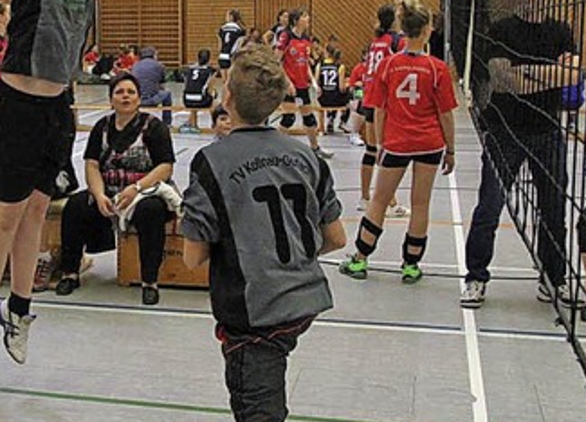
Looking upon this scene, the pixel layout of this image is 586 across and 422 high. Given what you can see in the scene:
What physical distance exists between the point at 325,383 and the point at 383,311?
1.10 meters

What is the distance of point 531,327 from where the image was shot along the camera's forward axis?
489 cm

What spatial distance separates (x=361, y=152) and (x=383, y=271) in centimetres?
481

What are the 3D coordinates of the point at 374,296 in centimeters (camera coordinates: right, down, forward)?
(46, 48, 542)

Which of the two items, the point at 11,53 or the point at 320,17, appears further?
the point at 320,17

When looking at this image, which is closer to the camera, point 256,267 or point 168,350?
point 256,267

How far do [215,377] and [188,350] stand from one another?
38cm

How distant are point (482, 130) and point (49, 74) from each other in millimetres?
4042

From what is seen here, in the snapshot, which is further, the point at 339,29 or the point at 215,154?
the point at 339,29

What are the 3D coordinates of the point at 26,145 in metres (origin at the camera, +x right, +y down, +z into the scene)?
(-1.01, -0.25, 3.54)

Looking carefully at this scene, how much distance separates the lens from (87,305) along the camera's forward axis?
5217 millimetres

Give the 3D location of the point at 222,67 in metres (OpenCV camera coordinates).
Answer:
(-0.93, -1.89, 12.31)

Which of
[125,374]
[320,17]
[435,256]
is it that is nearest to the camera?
[125,374]

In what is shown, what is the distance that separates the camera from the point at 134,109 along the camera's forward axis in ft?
17.5

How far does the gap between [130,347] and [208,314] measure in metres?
0.62

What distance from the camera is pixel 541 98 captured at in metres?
4.63

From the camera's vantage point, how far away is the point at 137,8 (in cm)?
2123

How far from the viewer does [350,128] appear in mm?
11941

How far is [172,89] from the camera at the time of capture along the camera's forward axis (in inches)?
751

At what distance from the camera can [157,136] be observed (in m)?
5.39

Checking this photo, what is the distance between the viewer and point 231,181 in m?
2.68

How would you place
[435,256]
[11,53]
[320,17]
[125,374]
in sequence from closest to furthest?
[11,53], [125,374], [435,256], [320,17]

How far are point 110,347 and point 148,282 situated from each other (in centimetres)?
82
